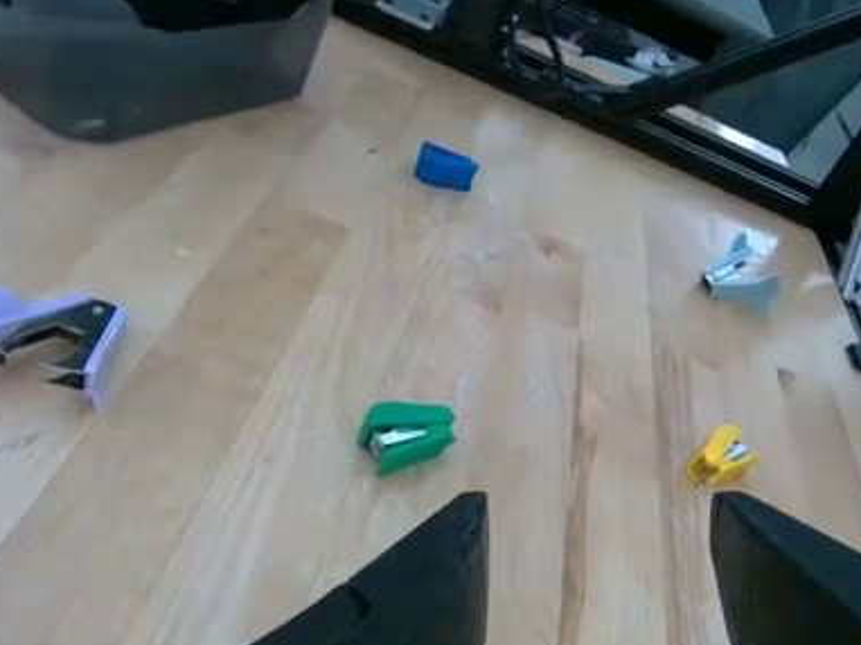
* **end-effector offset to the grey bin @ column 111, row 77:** 21.8cm left, 7.8cm up, 29.1cm forward
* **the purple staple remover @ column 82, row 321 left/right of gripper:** Left
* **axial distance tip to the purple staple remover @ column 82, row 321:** 17.0cm
